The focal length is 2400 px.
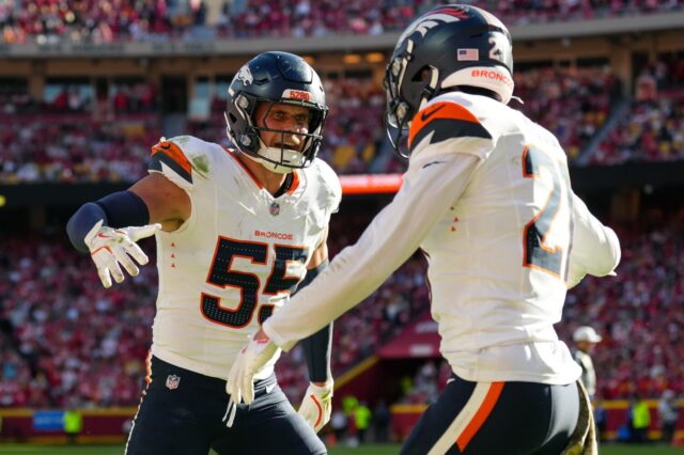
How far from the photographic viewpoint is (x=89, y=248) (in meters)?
7.84

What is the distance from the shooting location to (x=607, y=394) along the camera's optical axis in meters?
40.3

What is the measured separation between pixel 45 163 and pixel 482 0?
1122 cm

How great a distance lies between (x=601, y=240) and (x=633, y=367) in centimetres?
3406

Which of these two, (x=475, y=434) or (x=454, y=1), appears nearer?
(x=475, y=434)

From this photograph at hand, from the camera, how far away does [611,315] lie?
44687 mm

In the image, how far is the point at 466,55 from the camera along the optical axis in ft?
22.2

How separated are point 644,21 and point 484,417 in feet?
158

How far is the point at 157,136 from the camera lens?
6025 centimetres

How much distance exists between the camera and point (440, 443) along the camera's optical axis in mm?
6238

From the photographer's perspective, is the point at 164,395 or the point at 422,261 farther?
the point at 422,261

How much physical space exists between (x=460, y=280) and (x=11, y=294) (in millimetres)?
48067

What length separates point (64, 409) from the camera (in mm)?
46125

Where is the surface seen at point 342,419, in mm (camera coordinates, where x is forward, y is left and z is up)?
(44031, -10, -3524)

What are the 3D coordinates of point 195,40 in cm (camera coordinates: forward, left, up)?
(6166, 378, 483)

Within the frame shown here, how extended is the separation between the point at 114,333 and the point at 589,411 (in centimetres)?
4406

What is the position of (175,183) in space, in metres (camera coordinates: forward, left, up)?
(8.93, 0.62, 0.17)

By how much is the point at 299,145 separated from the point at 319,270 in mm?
645

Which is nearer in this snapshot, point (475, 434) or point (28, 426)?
point (475, 434)

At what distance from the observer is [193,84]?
64.3 m

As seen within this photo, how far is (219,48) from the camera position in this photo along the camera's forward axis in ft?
201

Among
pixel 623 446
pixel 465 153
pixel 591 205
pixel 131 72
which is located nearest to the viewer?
pixel 465 153

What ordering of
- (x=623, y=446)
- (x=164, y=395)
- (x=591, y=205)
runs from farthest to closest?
(x=591, y=205)
(x=623, y=446)
(x=164, y=395)
